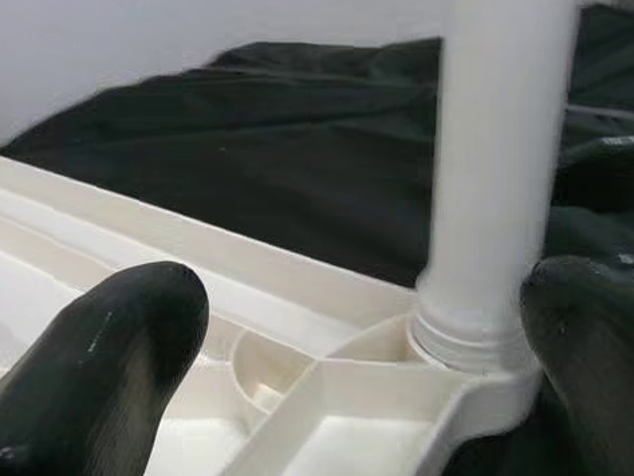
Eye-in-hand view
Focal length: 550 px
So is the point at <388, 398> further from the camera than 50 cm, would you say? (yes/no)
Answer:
No
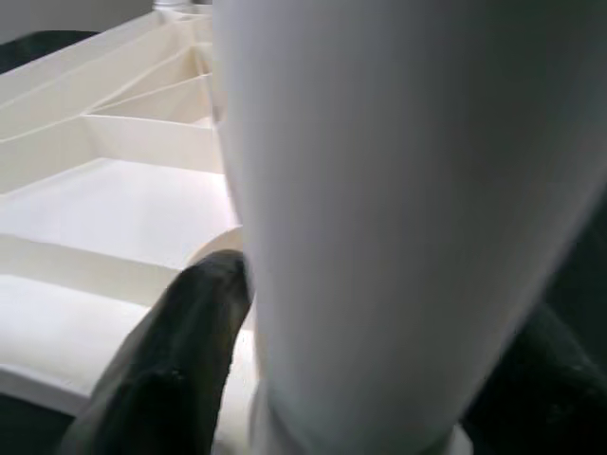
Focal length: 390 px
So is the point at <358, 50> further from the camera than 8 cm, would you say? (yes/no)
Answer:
No
